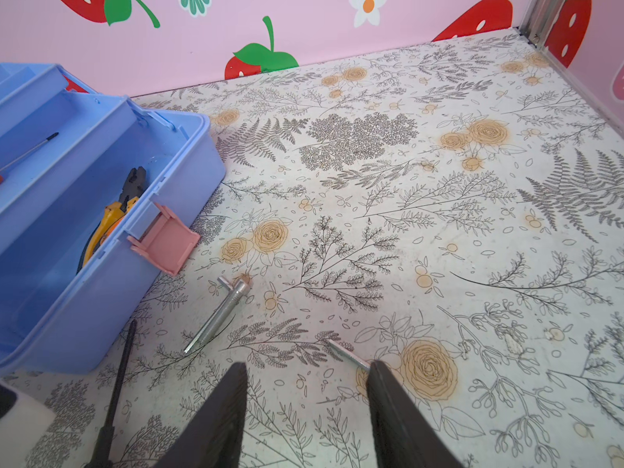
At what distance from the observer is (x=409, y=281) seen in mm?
235

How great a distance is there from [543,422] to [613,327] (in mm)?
88

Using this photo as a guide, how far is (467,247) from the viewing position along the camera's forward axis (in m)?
0.243

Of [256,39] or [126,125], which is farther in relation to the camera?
[256,39]

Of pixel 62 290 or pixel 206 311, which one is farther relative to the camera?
pixel 62 290

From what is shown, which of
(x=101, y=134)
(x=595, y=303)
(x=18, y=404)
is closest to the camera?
(x=18, y=404)

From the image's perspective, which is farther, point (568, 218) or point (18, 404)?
point (568, 218)

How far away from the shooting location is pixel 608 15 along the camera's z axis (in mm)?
344

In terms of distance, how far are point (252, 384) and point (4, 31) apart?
720mm

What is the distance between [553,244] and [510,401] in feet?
0.437

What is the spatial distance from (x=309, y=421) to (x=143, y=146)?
14.63 inches

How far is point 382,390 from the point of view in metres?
0.080

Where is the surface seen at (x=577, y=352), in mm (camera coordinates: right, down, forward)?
(188, 78, 191)

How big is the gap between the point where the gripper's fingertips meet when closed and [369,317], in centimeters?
14.0

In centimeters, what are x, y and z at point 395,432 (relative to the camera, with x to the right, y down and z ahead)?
(2.2, 4.8, 7.0)

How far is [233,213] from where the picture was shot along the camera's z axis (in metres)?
0.308

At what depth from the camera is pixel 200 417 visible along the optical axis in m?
0.069

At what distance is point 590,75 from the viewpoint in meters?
0.377

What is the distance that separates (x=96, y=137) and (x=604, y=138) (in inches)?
21.24

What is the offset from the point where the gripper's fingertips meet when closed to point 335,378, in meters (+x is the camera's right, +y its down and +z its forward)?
(0.021, 0.056, 0.110)

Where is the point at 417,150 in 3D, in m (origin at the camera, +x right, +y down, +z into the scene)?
(0.127, -0.094, 0.315)

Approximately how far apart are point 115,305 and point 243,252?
0.399 feet

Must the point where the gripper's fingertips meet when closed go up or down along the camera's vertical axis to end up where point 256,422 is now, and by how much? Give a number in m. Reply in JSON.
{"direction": "down", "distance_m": 0.083}

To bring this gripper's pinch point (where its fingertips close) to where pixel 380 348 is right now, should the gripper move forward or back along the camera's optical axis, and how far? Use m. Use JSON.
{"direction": "forward", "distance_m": 0.116}

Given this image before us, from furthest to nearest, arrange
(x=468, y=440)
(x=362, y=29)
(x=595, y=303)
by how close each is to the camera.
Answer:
(x=362, y=29) > (x=595, y=303) > (x=468, y=440)

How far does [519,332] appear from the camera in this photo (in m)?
0.202

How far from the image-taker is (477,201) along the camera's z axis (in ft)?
0.875
